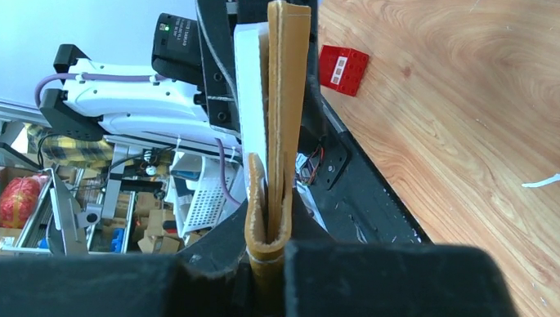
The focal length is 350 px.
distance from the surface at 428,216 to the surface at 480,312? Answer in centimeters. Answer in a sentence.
The distance of the surface at 428,216 from the surface at 480,312 is about 34.9cm.
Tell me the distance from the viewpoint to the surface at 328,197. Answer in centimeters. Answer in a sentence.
Measured from the camera, the surface at 328,197 is 52.1cm away.
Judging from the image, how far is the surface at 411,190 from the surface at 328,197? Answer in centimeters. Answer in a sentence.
distance from the surface at 411,190 to the surface at 328,197 is roughly 16.1cm
